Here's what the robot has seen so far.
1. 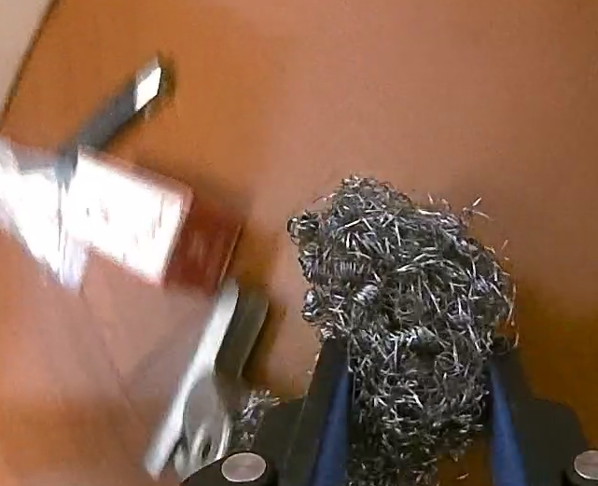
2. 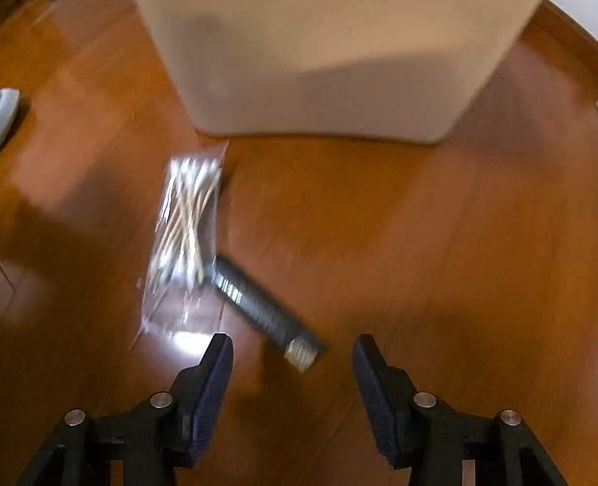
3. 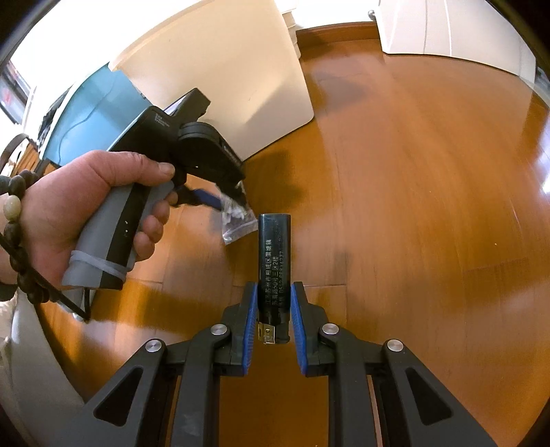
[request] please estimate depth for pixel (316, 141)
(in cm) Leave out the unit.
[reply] 29.9
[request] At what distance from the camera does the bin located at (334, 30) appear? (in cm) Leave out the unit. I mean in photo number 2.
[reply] 11.3
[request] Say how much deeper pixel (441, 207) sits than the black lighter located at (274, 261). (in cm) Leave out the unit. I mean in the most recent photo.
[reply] 6.3
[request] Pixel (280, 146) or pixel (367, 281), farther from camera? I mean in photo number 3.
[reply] pixel (280, 146)
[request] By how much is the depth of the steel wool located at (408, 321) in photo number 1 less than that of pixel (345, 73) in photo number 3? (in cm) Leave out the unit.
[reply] 27.2
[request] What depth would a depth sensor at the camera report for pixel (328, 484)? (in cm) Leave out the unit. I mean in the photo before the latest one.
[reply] 12.7
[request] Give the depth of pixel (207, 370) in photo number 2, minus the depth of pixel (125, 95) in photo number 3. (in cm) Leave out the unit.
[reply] -41.6
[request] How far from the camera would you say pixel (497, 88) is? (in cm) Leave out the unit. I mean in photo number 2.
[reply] 24.0
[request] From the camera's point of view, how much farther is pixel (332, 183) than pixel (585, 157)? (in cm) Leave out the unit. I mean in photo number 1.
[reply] 4.0
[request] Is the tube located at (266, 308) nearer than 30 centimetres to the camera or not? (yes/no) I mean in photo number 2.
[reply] yes
